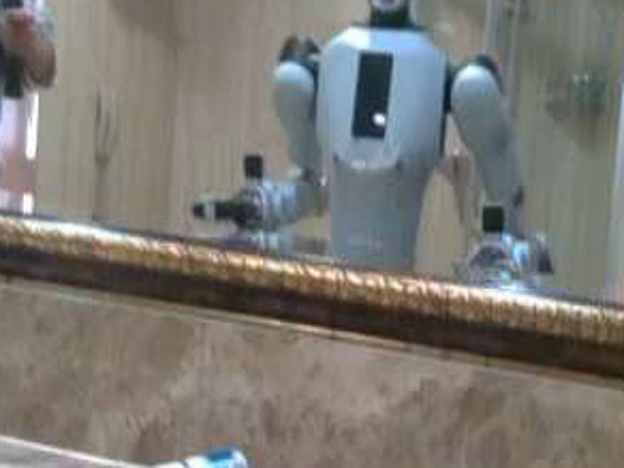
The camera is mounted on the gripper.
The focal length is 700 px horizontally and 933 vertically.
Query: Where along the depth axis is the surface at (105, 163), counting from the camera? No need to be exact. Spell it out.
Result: Two hundred seventy-eight centimetres
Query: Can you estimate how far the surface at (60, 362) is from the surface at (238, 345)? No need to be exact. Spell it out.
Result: Nineteen centimetres
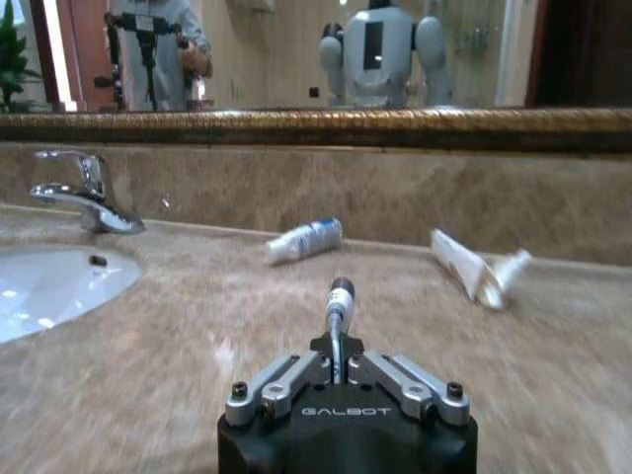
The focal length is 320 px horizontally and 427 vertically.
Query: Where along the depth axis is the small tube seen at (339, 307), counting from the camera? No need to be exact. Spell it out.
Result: Twenty-five centimetres
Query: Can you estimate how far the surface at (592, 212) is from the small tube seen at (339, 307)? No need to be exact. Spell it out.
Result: Forty-eight centimetres
